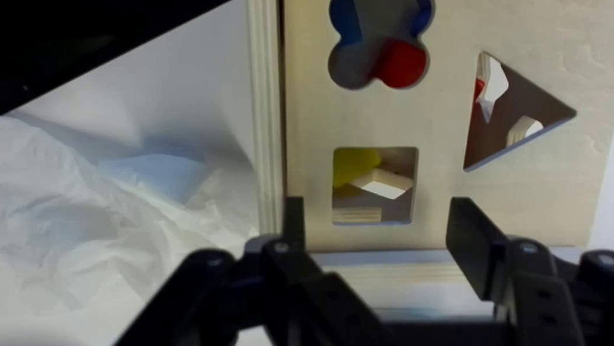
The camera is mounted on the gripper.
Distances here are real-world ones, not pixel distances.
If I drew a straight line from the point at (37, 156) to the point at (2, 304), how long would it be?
13.3 centimetres

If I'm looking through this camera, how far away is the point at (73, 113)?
28.6 centimetres

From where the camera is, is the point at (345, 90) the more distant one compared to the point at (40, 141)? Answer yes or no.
No

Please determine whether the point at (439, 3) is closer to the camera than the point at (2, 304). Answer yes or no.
Yes

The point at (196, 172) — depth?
27.1 centimetres

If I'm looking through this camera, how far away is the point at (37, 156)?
29.0 centimetres

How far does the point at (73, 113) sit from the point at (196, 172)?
9.7 centimetres

